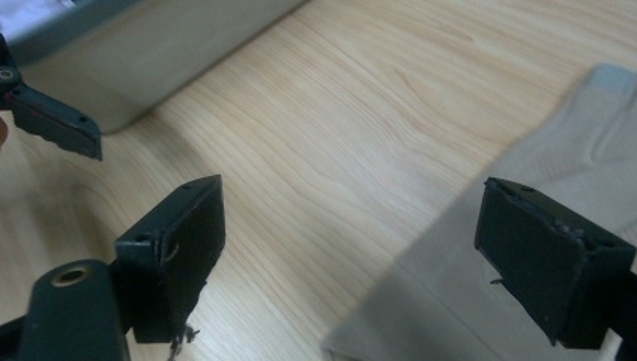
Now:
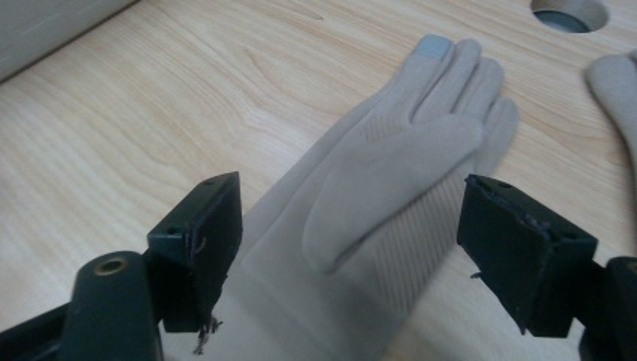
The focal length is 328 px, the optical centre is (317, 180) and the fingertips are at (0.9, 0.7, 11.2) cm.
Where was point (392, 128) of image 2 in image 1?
[572, 164]
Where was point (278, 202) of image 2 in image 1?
[453, 228]
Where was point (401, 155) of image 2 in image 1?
[589, 194]
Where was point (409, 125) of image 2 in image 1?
[591, 162]
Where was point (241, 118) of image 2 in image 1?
[400, 138]
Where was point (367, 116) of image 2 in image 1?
[539, 149]
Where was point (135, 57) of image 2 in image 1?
[289, 72]
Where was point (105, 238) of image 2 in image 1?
[286, 245]
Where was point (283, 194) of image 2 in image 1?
[457, 221]
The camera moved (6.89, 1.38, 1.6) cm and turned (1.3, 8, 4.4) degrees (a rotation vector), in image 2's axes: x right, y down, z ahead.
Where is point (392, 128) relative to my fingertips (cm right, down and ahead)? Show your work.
In image 1: (572, 164)
Lens distortion: small
Without the rotation = (572, 164) rotated by (-1.3, -8, -4.4) degrees = (504, 156)
Parallax in x = 504 - 392 = 112 px
Pixels from centre = 504 - 317 = 187 px
Depth = (focal length · move right - pixels from centre · move ahead) / parallax = (328 · 6.89 - 187 · 1.6) / 112 = (2259.92 - 299.2) / 112 = 1960.72 / 112 = 17.5 cm
Right of the camera = (x - centre x) · depth / focal length = (392 - 317) · 17.5 / 328 = 4.0 cm
Down from the camera = (y - centre y) · depth / focal length = (128 - 180) · 17.5 / 328 = -2.8 cm
Offset = (right, down, depth) - fingertips = (4.0, -2.8, 17.5) - (0.9, 0.7, 11.2) = (3.1, -3.5, 6.3) cm
Would the fingertips close on that exact spot? no
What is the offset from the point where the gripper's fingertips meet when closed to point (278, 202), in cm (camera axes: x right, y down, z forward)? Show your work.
In image 1: (453, 228)
Lens distortion: small
Without the rotation = (453, 228) rotated by (-1.3, -8, -4.4) degrees = (406, 225)
Parallax in x = 406 - 278 = 128 px
Pixels from centre = 406 - 317 = 89 px
Depth = (focal length · move right - pixels from centre · move ahead) / parallax = (328 · 6.89 - 89 · 1.6) / 128 = (2259.92 - 142.4) / 128 = 2117.52 / 128 = 16.5 cm
Right of the camera = (x - centre x) · depth / focal length = (278 - 317) · 16.5 / 328 = -2.0 cm
Down from the camera = (y - centre y) · depth / focal length = (202 - 180) · 16.5 / 328 = 1.1 cm
Offset = (right, down, depth) - fingertips = (-2.0, 1.1, 16.5) - (0.9, 0.7, 11.2) = (-2.9, 0.4, 5.3) cm
Would the fingertips close on that exact spot? no
